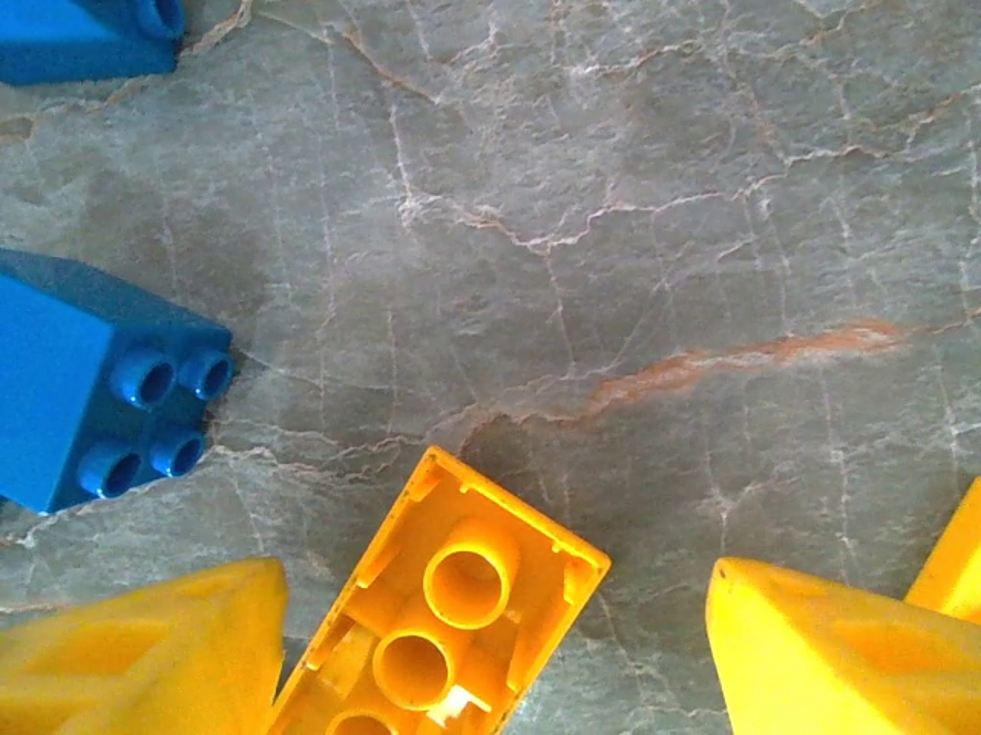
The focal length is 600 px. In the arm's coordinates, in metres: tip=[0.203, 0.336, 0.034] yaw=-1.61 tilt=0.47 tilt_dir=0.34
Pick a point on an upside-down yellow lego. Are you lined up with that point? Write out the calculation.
Upside-down yellow lego: at (445, 613)
Where the gripper would land: (502, 579)
Error right in the picture ≈ -0.009 m
Error up in the picture ≈ -0.004 m
Picture right, in the arm's axes = (cos(yaw), sin(yaw)) = (cos(-1.61), sin(-1.61)) = (-0.039, -0.999)
Picture up, in the arm's axes = (-sin(yaw), cos(yaw)) = (0.999, -0.039)
Move = error right × picture right + error up × picture up = -0.009 × (-0.039, -0.999) + (-0.004) × (0.999, -0.039) = (-0.004, 0.009) m
Goal = tip + move = (0.203, 0.336) + (-0.004, 0.009) = (0.199, 0.345) m
Distance to move = √((-0.004)² + 0.009²) = 0.010 m
Lined up (within 0.02 m)? 0.010 < 0.02, so yes
